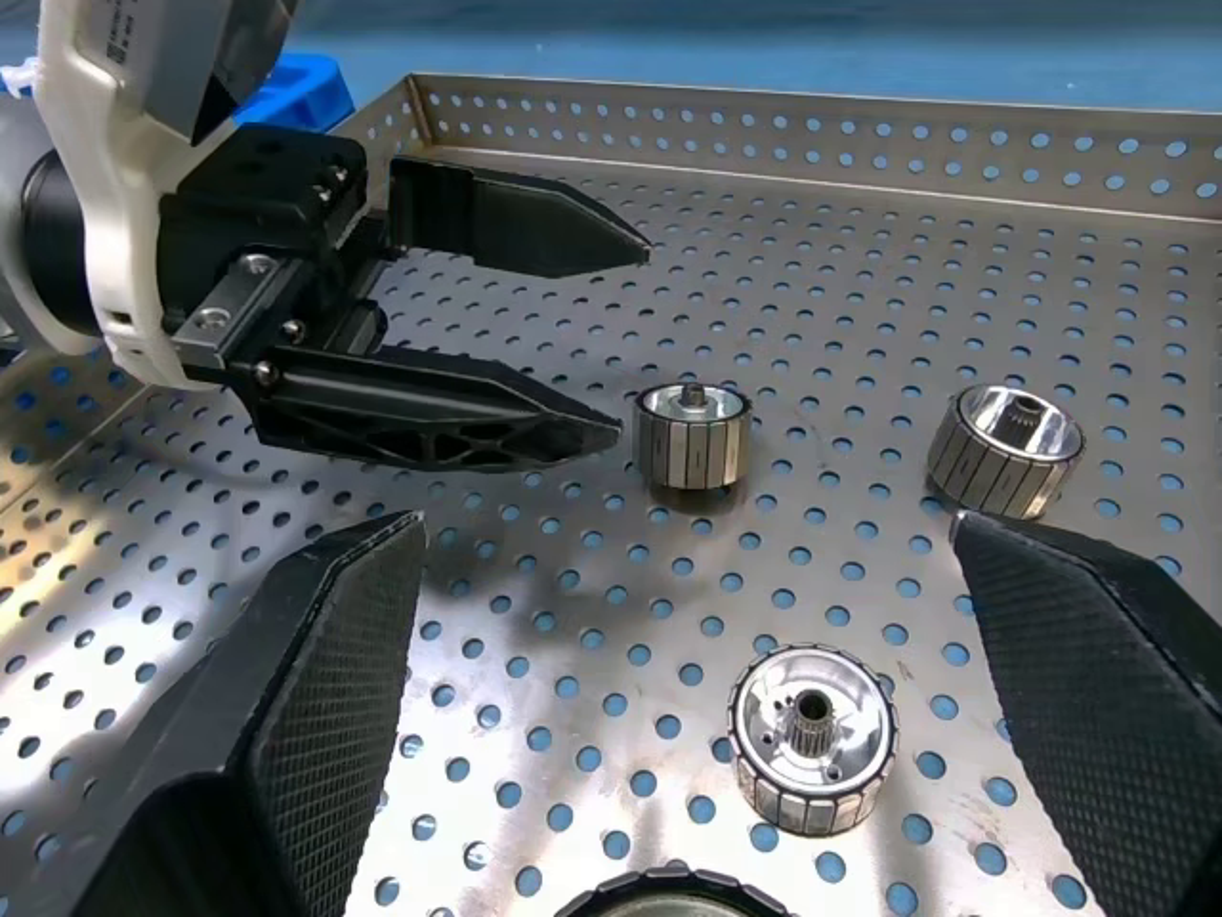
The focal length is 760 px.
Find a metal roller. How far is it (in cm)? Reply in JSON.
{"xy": [694, 428], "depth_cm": 21.1}
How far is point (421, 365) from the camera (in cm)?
15.4
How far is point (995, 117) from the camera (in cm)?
29.5
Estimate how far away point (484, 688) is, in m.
0.200
